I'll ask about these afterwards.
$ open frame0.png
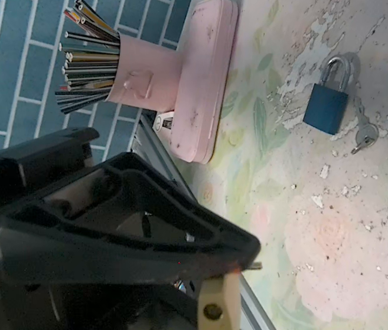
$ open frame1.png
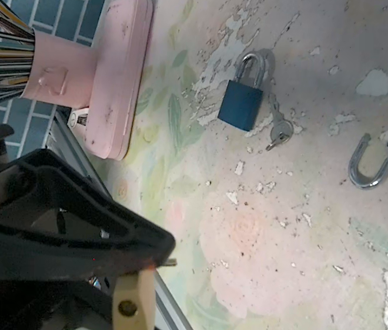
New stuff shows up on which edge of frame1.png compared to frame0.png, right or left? right
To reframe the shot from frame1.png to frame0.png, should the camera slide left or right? left
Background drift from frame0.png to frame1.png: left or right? left
